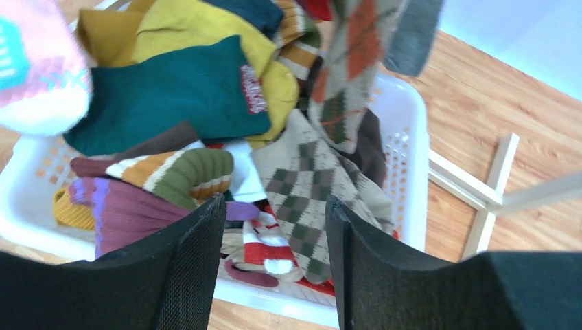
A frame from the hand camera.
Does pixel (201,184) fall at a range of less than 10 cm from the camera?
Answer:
no
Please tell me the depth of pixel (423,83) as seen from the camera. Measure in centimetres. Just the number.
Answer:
48.5
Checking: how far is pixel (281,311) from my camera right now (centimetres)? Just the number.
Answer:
22.5
